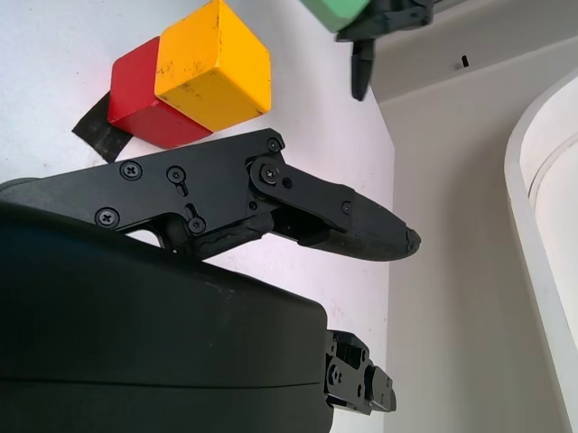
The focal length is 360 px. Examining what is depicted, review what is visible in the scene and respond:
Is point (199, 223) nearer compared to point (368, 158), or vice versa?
point (199, 223)

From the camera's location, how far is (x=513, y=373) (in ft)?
2.180

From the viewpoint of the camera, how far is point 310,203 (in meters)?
0.100

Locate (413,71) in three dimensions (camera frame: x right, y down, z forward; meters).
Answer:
(0.460, -0.575, 1.393)

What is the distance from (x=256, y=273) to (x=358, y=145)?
444mm

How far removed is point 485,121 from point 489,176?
9.35 inches

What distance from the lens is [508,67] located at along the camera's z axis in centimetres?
121.1

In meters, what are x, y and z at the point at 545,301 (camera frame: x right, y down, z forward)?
(0.393, 0.134, 0.557)

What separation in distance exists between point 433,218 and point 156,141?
85.4cm

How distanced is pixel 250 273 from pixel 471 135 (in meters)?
1.006

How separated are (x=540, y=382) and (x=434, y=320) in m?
0.216

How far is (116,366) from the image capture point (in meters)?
0.053

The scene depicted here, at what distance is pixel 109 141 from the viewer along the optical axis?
0.225m

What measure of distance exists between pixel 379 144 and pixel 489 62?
742 millimetres

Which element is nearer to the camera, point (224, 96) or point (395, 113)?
point (224, 96)

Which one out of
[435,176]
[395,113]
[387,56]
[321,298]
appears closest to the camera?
[321,298]

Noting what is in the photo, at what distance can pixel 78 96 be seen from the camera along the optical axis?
0.211 meters

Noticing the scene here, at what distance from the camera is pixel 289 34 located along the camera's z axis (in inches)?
19.66

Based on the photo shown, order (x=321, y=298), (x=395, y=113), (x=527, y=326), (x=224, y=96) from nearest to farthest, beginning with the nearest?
(x=224, y=96)
(x=321, y=298)
(x=527, y=326)
(x=395, y=113)

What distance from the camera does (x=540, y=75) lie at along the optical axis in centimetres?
113.1

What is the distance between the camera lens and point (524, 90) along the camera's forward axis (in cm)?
111.9

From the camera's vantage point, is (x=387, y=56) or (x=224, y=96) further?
(x=387, y=56)

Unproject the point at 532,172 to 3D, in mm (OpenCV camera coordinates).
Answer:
(601, -114, 897)
